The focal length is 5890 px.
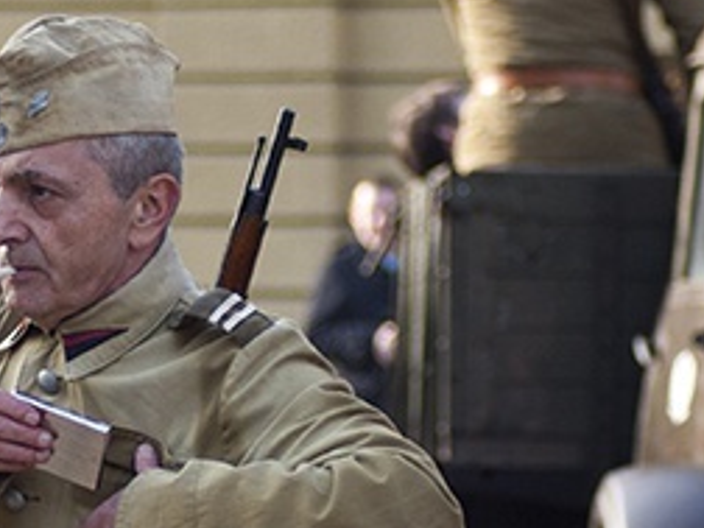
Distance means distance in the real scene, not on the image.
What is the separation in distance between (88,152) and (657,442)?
772 centimetres

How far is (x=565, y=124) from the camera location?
1511cm

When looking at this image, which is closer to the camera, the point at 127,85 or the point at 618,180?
the point at 127,85

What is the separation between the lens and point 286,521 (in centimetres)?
596

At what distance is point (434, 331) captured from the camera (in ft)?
48.6

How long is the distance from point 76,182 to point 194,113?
22136mm

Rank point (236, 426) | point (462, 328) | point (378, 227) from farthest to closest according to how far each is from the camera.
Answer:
point (378, 227) → point (462, 328) → point (236, 426)

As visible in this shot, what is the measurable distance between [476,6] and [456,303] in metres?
1.49

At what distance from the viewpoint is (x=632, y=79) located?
50.5 ft

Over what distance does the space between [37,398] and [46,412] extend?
0.22m

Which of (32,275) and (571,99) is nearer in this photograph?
(32,275)

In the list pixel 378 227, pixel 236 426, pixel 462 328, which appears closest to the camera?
pixel 236 426

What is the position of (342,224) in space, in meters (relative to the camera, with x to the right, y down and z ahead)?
(-0.05, -0.19, 28.38)

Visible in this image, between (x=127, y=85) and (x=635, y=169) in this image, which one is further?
(x=635, y=169)

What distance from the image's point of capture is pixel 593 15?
50.3 feet

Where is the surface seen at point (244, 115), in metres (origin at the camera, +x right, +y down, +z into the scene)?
(-0.52, -0.71, 28.30)

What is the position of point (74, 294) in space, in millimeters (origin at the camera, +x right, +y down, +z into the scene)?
(-300, 33, 6349)

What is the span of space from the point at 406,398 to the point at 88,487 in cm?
936

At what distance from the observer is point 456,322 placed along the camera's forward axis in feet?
47.3

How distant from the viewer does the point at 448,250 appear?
1432 cm

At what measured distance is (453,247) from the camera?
563 inches

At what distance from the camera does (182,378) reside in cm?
631

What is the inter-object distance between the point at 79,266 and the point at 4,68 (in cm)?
23
